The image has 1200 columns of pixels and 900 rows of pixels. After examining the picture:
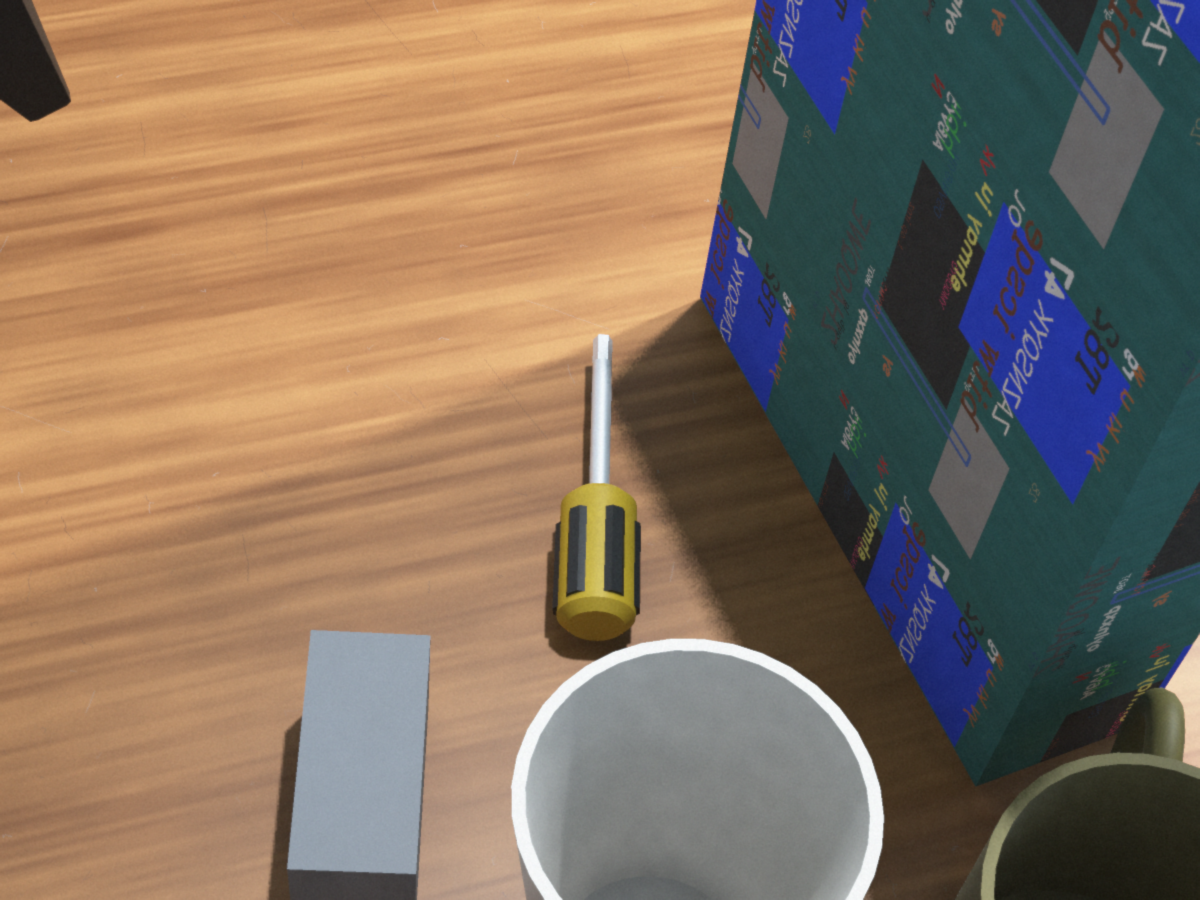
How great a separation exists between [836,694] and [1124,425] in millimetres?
169

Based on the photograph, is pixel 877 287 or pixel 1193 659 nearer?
pixel 877 287

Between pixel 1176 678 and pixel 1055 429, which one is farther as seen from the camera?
pixel 1176 678

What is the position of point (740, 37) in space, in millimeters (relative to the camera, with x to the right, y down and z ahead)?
(51, -151, 752)

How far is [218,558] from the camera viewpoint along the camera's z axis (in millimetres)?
607

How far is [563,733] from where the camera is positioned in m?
0.48

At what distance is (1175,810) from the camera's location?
514 millimetres

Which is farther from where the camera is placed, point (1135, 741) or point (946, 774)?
point (946, 774)

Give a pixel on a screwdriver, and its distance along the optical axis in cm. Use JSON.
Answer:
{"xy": [598, 533], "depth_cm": 59.5}

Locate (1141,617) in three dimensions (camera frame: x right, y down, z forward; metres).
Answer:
(0.139, 0.043, 0.528)

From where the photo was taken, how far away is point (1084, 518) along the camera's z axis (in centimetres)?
48.3

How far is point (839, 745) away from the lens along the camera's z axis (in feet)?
1.56

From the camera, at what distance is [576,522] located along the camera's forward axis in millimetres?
598

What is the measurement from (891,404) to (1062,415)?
0.09 metres

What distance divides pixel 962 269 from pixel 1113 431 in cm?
6.5

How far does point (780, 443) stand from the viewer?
0.65m

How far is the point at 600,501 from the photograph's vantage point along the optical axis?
601mm

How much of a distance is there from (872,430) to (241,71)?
27.8cm
